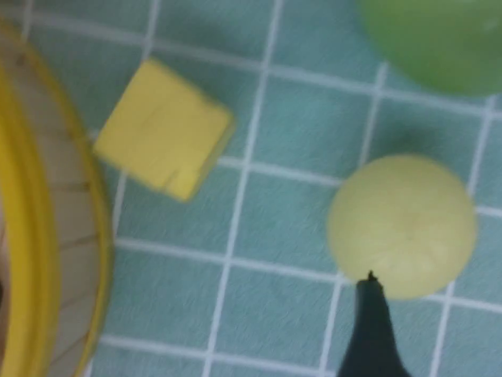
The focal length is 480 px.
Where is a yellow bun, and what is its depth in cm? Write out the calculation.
Location: (402, 217)
Opposite edges: (337, 192), (469, 259)
Size in the image = √((469 − 337)² + (259 − 192)²) = 148 px
Physical size ≈ 5.2 cm
Depth = focal length × physical size ÷ size in the image = 480 × 5.2 ÷ 148 = 16.9 cm
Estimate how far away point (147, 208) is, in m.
0.206
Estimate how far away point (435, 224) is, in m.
0.169
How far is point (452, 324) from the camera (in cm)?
20.9
